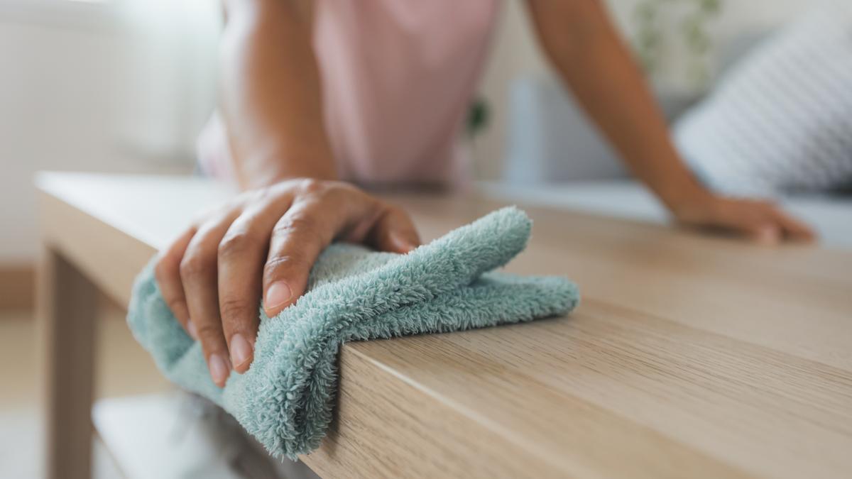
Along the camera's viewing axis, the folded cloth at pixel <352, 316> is 20 inches out.
